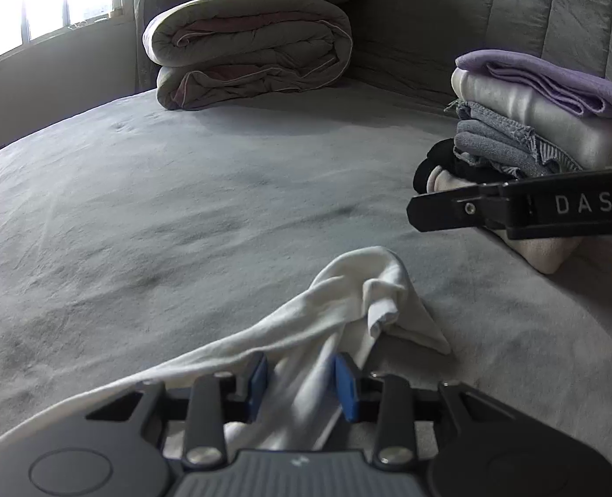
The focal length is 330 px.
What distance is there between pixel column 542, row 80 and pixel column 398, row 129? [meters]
0.300 m.
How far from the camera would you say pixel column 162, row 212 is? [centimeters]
28.8 cm.
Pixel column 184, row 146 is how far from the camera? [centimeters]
43.2 cm.
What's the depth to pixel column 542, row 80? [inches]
7.0 in.
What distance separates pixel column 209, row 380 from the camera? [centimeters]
9.2 cm.
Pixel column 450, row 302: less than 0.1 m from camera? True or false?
False.
